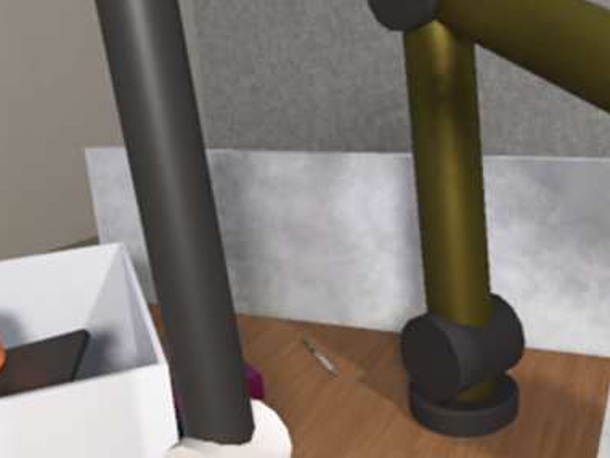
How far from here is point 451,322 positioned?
0.884 metres

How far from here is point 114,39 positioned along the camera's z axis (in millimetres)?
473

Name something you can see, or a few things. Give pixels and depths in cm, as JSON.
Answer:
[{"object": "phone", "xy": [32, 368], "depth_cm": 79.7}]

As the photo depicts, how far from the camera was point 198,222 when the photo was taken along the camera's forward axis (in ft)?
1.648

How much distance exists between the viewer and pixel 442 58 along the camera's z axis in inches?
32.07

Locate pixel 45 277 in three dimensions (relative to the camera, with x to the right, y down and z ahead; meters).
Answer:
(-0.333, 0.062, 1.002)

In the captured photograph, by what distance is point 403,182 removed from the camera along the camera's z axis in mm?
1233

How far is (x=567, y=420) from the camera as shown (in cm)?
91.2

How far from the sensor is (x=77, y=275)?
3.327ft

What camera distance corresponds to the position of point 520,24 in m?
0.695
